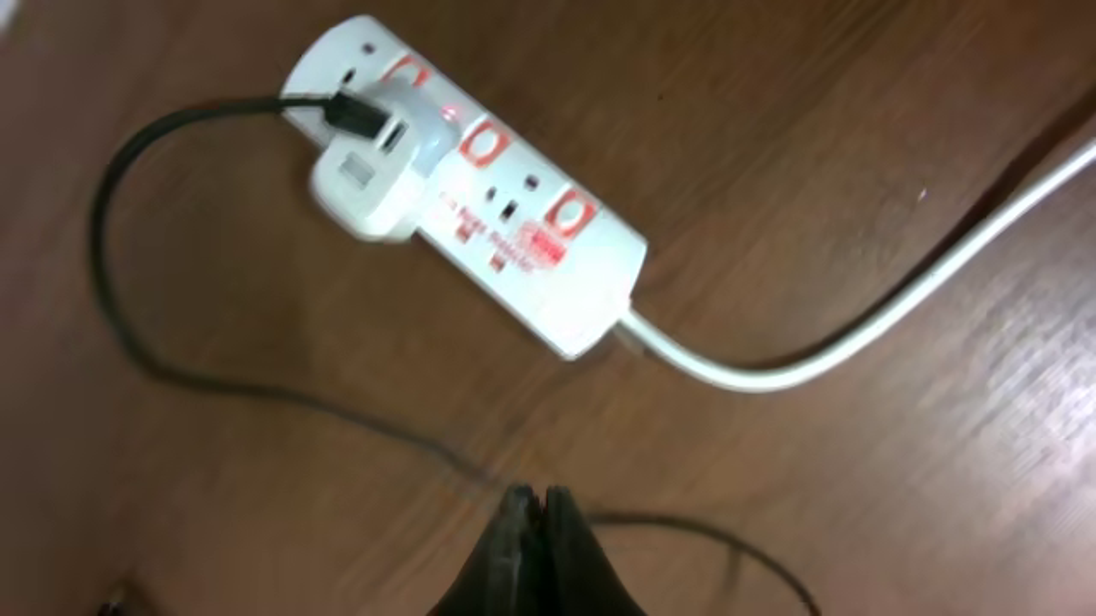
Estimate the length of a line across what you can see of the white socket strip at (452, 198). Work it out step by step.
Real size ≈ 6.8 cm
Edge pixels: (421, 235), (510, 131)
Size in the image = √((510 − 421)² + (235 − 131)²) = 137 px
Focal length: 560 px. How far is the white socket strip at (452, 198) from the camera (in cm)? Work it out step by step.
Depth = focal length × real size / size in the image = 560 × 6.8 / 137 = 27.8 cm
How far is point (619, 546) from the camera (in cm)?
28.9
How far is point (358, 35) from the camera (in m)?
0.285
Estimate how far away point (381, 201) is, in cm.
24.7
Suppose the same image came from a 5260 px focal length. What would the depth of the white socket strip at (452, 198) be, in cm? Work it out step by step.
Depth = focal length × real size / size in the image = 5260 × 6.8 / 137 = 261.1 cm
